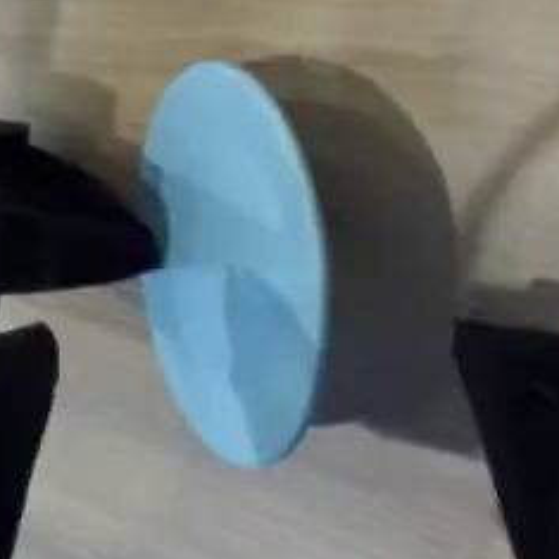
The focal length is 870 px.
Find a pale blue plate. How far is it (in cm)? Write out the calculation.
Position in the image: (236, 291)
Endpoints: (235, 67), (235, 465)
Size in pixels = 465 − 67 = 398 px
Physical size ≈ 11.0 cm
Distance = focal length × physical size ÷ size in pixels = 870 × 11.0 ÷ 398 = 24.0 cm
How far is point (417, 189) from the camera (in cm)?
24.0
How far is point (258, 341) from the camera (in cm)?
22.9
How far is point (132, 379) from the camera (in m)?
0.312
